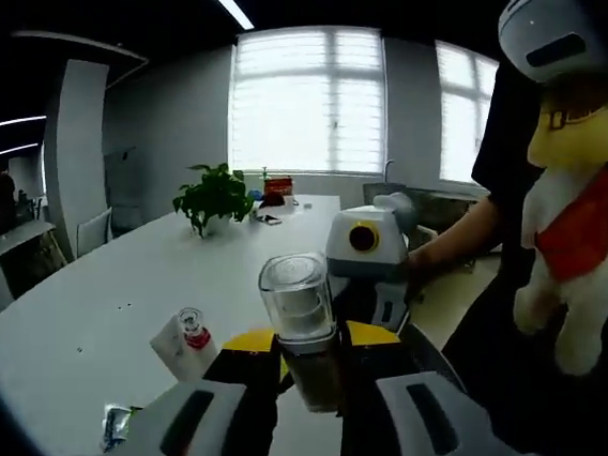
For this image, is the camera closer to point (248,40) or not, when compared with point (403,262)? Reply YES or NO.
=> NO.
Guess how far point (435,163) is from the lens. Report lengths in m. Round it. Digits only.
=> 2.2
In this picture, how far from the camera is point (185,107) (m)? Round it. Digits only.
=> 2.2
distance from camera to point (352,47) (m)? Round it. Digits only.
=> 1.9
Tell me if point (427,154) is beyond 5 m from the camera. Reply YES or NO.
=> NO.
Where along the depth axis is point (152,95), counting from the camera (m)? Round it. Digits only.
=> 2.2
